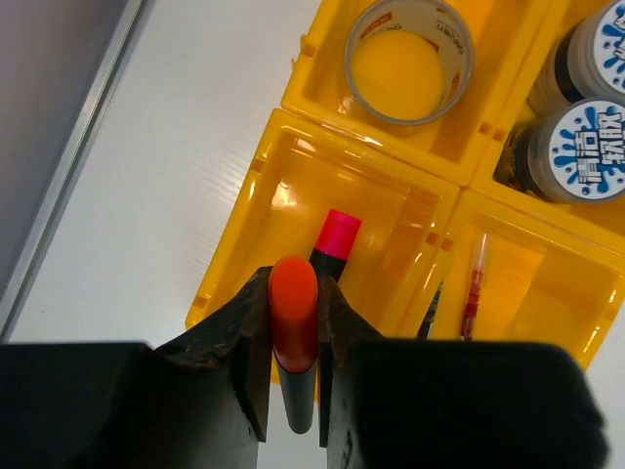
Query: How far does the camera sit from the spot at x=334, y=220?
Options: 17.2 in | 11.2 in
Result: 11.2 in
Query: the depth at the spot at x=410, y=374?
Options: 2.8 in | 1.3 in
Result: 1.3 in
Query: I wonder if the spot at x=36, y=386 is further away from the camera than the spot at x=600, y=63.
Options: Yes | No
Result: No
